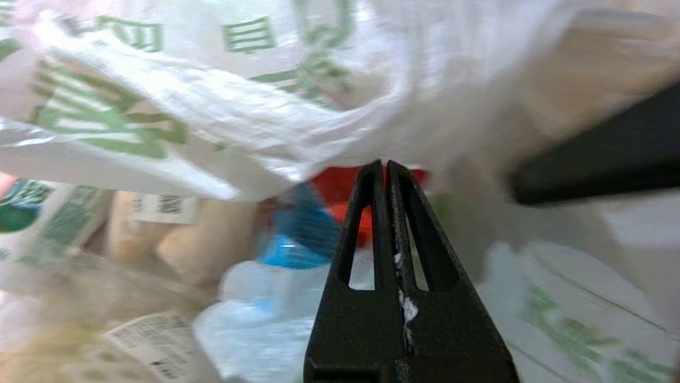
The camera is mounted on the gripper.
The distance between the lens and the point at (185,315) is 225 millimeters.
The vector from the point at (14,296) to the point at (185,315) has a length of 97 millimeters.
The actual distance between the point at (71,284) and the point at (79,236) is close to 28 millimeters.
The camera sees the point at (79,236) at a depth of 236 millimeters.
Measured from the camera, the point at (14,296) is 226 millimeters away.
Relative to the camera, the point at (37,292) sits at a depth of 226 millimeters.
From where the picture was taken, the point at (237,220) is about 230 millimeters away.
